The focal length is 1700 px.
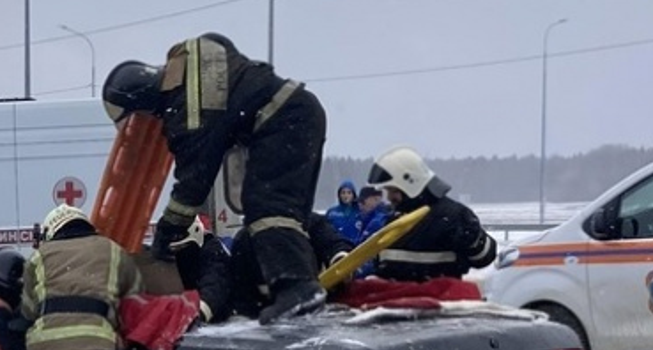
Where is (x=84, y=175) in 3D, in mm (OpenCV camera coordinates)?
(-2540, 7, 17731)

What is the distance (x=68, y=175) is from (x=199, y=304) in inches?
416

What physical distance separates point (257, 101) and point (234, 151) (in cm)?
44

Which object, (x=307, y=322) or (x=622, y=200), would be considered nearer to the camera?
(x=307, y=322)

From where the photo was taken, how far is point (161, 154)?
27.6ft

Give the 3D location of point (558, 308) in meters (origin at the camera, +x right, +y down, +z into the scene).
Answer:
(1.83, 1.06, 13.58)

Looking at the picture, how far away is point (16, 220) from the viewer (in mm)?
17849

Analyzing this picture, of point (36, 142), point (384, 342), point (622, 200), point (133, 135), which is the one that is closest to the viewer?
point (384, 342)

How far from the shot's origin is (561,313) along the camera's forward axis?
13.6m

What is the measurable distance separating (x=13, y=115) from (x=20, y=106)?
14 cm

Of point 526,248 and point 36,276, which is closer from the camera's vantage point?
point 36,276

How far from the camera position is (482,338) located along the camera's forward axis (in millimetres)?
7129

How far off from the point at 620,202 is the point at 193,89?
21.0 feet

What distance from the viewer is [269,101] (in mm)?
7870

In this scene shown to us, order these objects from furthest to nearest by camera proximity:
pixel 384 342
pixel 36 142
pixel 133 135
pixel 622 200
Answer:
pixel 36 142 > pixel 622 200 > pixel 133 135 > pixel 384 342

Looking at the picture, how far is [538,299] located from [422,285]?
5.66 m

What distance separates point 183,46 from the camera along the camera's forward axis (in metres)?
7.85

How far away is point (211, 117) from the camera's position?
778 centimetres

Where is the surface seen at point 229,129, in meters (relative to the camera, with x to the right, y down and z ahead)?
(-0.45, -0.21, 7.83)

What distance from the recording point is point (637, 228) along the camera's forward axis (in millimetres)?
13330

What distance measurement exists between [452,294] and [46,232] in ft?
6.45

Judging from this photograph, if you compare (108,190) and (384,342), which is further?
(108,190)

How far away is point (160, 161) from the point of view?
8.44 metres
